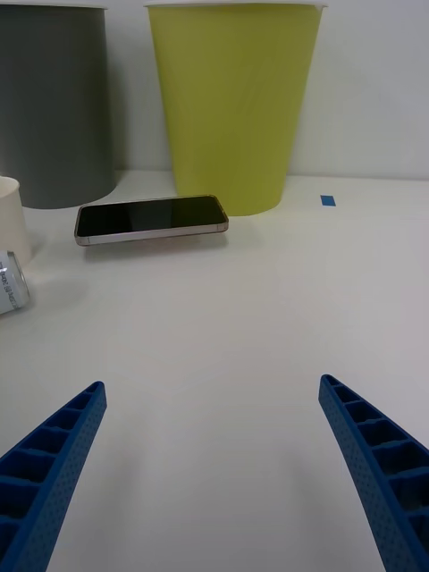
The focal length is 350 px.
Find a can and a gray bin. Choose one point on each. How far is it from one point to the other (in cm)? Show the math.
Can: pixel (13, 290), depth ~ 29.4 cm
Gray bin: pixel (55, 113), depth ~ 42.0 cm
Difference across the image ~ 21.4 cm
Depth difference = 42.0 - 29.4 = 12.6 cm
Distance = sqrt(difference across the image**2 + depth difference**2) = sqrt(21.4**2 + 12.6**2) = 24.8 cm
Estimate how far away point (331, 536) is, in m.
0.18
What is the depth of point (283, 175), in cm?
48.3
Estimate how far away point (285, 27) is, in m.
0.34
